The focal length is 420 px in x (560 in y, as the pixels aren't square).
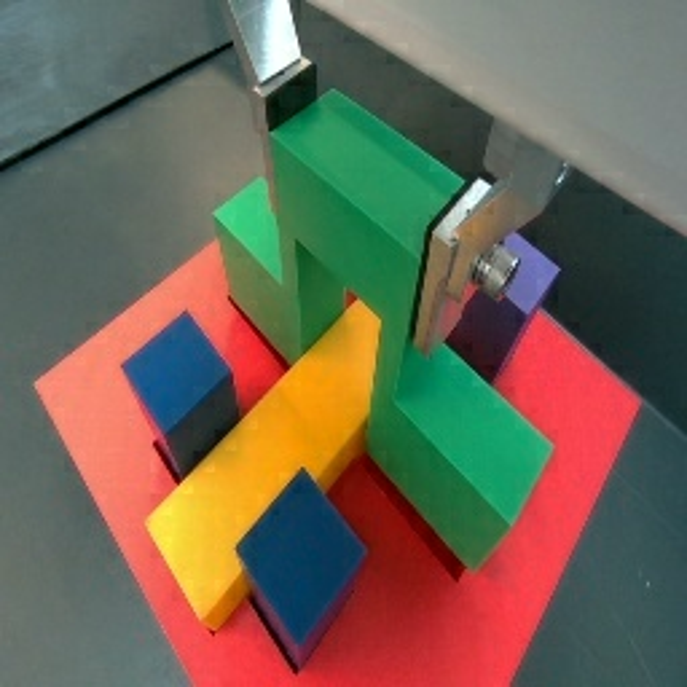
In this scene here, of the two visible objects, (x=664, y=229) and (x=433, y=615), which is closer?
(x=433, y=615)

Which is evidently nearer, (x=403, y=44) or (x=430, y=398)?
(x=403, y=44)

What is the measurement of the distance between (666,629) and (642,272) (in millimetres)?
158

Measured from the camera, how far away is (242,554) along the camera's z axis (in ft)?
0.428

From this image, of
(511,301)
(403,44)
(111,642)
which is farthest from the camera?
(111,642)

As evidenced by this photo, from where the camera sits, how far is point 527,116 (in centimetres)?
6.7

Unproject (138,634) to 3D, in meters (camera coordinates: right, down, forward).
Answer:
(-0.102, 0.113, 0.214)

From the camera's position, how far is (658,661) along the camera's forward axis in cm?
22.5

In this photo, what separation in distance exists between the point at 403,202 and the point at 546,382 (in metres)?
0.155

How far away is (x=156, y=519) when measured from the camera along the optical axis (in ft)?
0.526

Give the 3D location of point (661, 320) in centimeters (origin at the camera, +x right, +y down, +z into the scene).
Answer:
(21.1, -1.1, 26.9)

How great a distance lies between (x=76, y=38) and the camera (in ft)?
1.227

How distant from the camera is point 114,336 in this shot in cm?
22.6

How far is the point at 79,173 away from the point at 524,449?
0.380m

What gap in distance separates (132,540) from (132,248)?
0.198m

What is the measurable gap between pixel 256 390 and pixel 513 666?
5.83 inches

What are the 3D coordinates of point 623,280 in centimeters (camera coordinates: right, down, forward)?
(19.1, -3.1, 27.6)

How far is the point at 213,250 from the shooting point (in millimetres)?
256

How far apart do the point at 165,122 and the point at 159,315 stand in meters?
0.222

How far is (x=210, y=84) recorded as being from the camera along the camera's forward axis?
420mm

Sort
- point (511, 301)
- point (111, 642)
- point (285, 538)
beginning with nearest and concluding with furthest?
point (285, 538), point (511, 301), point (111, 642)

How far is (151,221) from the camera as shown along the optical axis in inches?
13.25

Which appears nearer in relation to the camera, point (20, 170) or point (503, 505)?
point (503, 505)
